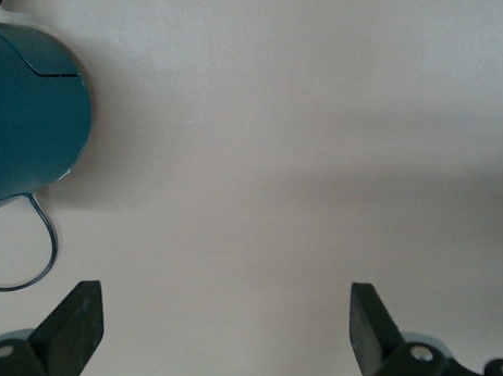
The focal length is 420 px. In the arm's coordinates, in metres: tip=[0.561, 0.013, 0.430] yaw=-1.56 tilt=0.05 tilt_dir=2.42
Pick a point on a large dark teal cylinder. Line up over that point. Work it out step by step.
Large dark teal cylinder: at (8, 135)
Going straight down, the gripper lands at: (256, 155)
Offset right in the image ~ -0.234 m
Offset up in the image ~ 0.052 m
Image right, in the arm's axes = (cos(yaw), sin(yaw)) = (cos(-1.56), sin(-1.56)) = (0.011, -1.000)
Image up, in the arm's axes = (-sin(yaw), cos(yaw)) = (1.000, 0.011)
Move = offset right * image right + offset up * image up = -0.234 * (0.011, -1.000) + 0.052 * (1.000, 0.011) = (0.049, 0.235) m
New position = tip + move = (0.561, 0.013) + (0.049, 0.235) = (0.610, 0.248) m
Distance to move = sqrt(0.049**2 + 0.235**2) = 0.240 m
Lined up to begin with (within 0.02 m)? 0.240 >= 0.02, so no
